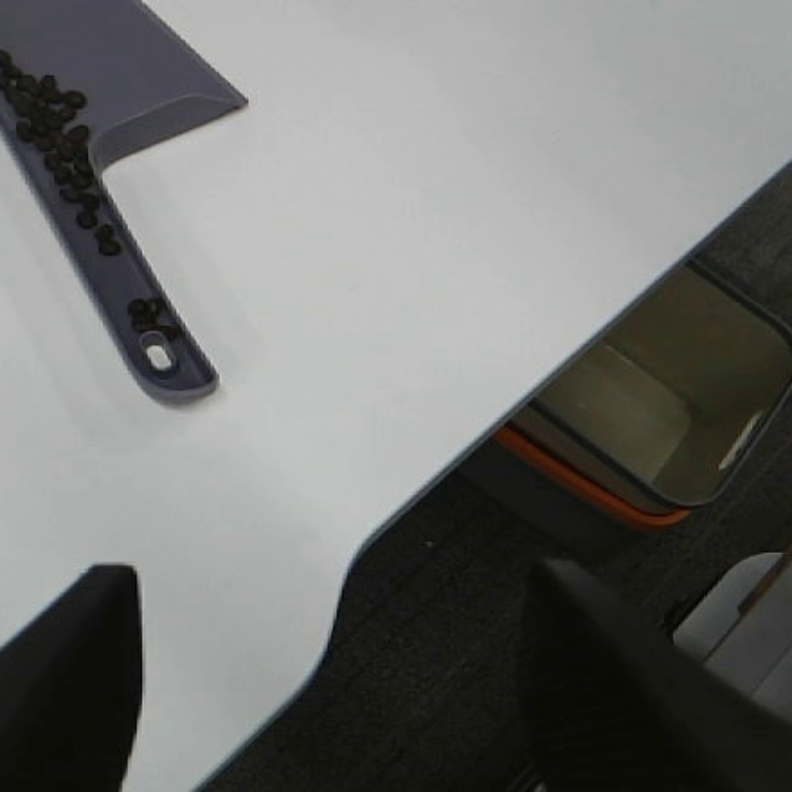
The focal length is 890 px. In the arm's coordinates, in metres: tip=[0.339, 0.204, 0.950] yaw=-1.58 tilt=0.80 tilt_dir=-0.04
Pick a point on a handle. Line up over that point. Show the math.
Handle: pixel (152, 317)
Spot straight below the gripper: (283, 786)
Error right in the picture: about -0.067 m
Error up in the picture: about 0.174 m
Picture right, in the arm's axes = (cos(yaw), sin(yaw)) = (cos(-1.58), sin(-1.58)) = (-0.009, -1.000)
Picture up, in the arm's axes = (-sin(yaw), cos(yaw)) = (1.000, -0.009)
Move = error right * picture right + error up * picture up = -0.067 * (-0.009, -1.000) + 0.174 * (1.000, -0.009) = (0.175, 0.065) m
Goal = tip + move = (0.339, 0.204) + (0.175, 0.065) = (0.514, 0.269) m
Length of the move = sqrt(0.175^2 + 0.065^2) = 0.187 m
Lined up before the move (within 0.02 m)? 0.187 >= 0.02, so no
